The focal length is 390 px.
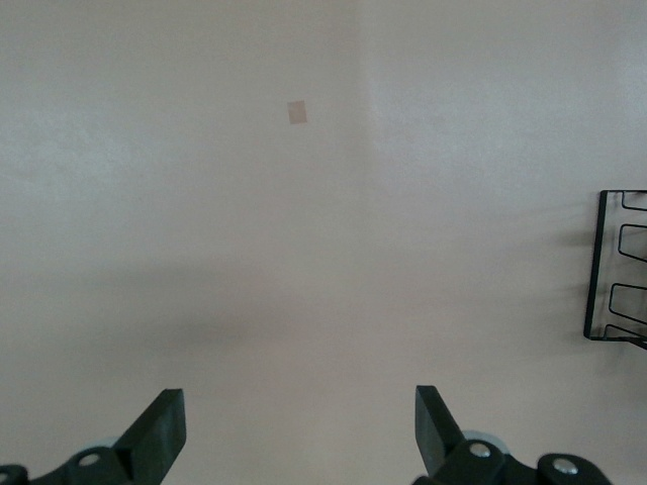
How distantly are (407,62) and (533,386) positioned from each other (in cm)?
52.1

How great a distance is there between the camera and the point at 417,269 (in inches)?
22.69

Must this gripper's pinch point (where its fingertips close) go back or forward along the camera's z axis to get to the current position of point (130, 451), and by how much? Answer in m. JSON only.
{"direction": "back", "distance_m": 0.051}

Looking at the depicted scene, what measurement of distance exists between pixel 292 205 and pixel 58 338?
0.40 metres

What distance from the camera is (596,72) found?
1.776ft

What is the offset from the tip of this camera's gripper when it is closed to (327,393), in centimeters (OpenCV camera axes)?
(1.1, 16.3, 43.6)

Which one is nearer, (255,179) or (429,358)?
(255,179)

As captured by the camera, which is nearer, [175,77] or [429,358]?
[175,77]

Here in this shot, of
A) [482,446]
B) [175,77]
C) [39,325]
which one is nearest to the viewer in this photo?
[482,446]

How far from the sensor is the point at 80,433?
0.60m

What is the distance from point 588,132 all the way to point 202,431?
725 millimetres

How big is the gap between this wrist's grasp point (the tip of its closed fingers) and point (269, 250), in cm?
41.3

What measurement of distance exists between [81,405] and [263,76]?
56.0cm

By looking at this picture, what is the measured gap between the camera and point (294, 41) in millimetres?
526

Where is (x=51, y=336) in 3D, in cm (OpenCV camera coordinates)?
(-40.9, 13.4, 57.7)

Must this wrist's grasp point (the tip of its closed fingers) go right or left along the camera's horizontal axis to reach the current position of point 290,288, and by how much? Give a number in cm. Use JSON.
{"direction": "left", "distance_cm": 4.2}

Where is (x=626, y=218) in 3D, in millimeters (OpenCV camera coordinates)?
(441, -41, 571)

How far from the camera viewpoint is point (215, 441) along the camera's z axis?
60.7cm

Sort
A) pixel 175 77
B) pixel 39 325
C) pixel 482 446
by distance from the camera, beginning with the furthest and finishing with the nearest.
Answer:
pixel 39 325 → pixel 175 77 → pixel 482 446

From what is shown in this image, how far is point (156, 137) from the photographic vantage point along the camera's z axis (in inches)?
21.24

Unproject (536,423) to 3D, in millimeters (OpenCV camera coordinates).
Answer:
(332, 281, 616)

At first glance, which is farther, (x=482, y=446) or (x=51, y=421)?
(x=51, y=421)

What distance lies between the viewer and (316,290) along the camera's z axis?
22.71 inches

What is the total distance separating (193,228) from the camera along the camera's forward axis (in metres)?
0.56

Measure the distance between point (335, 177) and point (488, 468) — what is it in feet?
1.59

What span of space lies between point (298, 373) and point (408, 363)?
16.8cm

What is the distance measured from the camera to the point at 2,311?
22.41 inches
